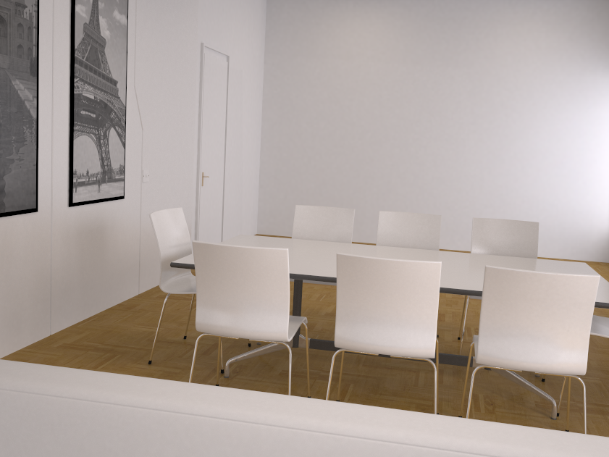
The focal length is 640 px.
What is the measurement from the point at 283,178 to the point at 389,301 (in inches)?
266

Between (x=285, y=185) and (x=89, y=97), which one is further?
(x=285, y=185)

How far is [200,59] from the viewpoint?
23.3 feet

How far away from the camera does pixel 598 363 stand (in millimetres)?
4443

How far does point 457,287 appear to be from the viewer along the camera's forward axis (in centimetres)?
327

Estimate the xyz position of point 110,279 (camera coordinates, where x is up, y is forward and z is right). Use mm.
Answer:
(-415, 5255, -1571)

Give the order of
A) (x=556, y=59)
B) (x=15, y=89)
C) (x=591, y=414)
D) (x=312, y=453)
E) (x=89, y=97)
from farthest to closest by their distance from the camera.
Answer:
(x=556, y=59) > (x=89, y=97) > (x=15, y=89) > (x=591, y=414) > (x=312, y=453)

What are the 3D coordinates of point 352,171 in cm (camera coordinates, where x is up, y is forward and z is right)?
(84, 933, 70)

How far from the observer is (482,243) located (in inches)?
186

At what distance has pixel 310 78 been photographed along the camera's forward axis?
9301mm

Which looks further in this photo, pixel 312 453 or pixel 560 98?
pixel 560 98

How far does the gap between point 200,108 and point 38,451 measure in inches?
239

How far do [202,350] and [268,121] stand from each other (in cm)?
572

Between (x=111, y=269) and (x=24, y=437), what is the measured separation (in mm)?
3952

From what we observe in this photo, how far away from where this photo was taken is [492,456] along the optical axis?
1235mm

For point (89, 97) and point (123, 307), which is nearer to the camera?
point (89, 97)

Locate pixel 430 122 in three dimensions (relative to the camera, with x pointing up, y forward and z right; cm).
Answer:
(150, 899, 178)

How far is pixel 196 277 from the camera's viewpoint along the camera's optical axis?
316cm

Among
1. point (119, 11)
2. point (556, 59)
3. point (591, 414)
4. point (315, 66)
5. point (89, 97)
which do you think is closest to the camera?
point (591, 414)

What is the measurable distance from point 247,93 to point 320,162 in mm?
1494

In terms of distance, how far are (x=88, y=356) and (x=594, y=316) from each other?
10.3ft

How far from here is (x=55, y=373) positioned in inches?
59.8

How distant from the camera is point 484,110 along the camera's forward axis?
8.81 m
